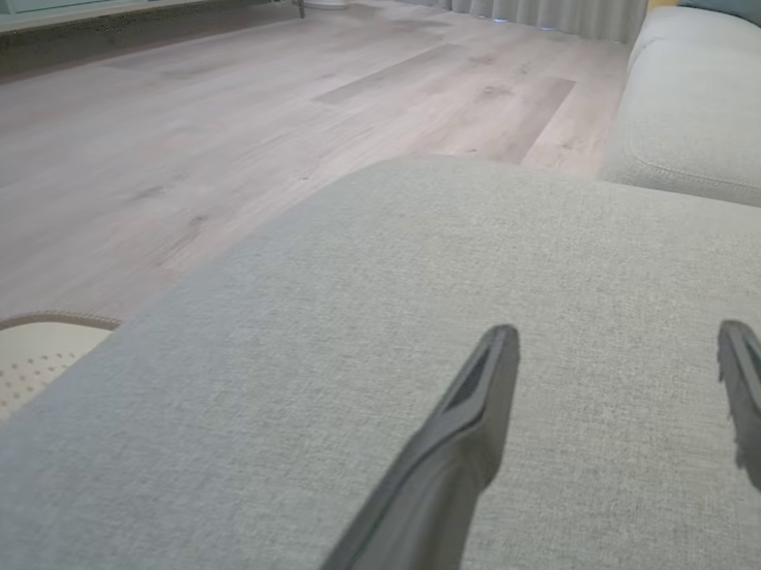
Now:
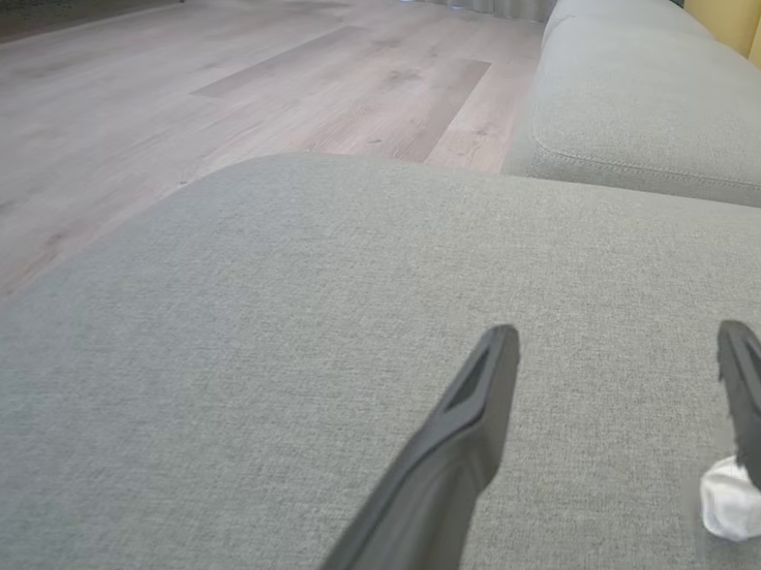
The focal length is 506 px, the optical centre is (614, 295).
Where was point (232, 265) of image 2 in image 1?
[400, 242]
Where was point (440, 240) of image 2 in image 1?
[567, 233]
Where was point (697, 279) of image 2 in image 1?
out of view
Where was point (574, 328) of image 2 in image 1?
[688, 314]
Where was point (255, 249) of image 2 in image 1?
[417, 230]
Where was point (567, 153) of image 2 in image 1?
[662, 166]
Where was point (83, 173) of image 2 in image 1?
[221, 166]
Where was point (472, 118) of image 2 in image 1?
[558, 132]
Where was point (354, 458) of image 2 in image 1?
[516, 399]
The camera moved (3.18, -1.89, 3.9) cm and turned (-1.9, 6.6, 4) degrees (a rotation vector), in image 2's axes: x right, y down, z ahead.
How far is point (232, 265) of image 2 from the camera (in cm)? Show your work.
In image 1: (400, 242)
Lens distortion: too large to triangulate
Estimated depth ~ 28.3 cm
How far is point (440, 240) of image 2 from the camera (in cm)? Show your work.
In image 1: (567, 233)
Lens distortion: small
Without the rotation = (567, 233) rotated by (1.9, -6.6, -4) degrees = (502, 220)
Disparity in x = 502 - 440 = 62 px
Pixels from centre = 502 - 614 = -112 px
Depth = (focal length * move right - pixels from centre * move ahead) / disparity = (506 * 3.18 - (-112) * 3.9) / 62 = (1609.08 - (-436.8)) / 62 = 2045.88 / 62 = 33.0 cm
